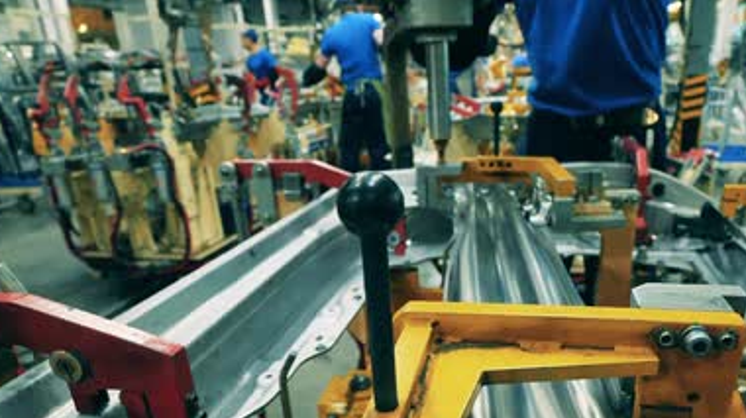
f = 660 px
Input: Along its longest axis, how long is the chrome metal tube seen at <438, 89>?
(A) 10 centimeters
(B) 20 centimeters
(C) 5 centimeters
(D) 39 centimeters
Output: B
Input: Hey, how wide's the pipe seen at <397, 103>?
(A) 5 centimeters
(B) 3 centimeters
Output: A
Input: Which is the far one, the chrome metal tube seen at <438, 89> or the pipe seen at <397, 103>?
(A) the chrome metal tube
(B) the pipe
Output: B
